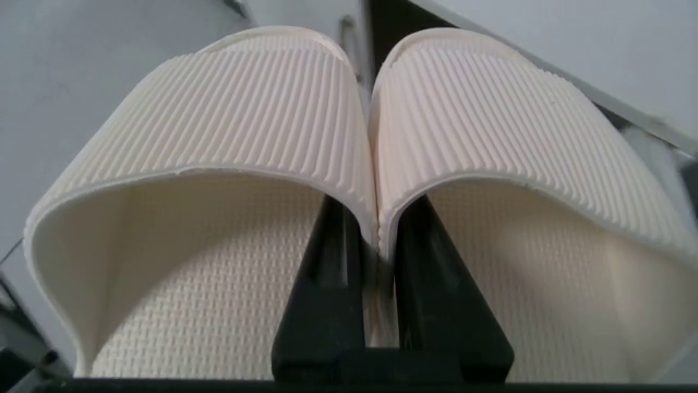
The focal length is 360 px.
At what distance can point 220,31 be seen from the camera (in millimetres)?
1286

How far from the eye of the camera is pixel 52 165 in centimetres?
127.5

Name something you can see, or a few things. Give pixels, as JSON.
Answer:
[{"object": "slippers", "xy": [371, 142]}]
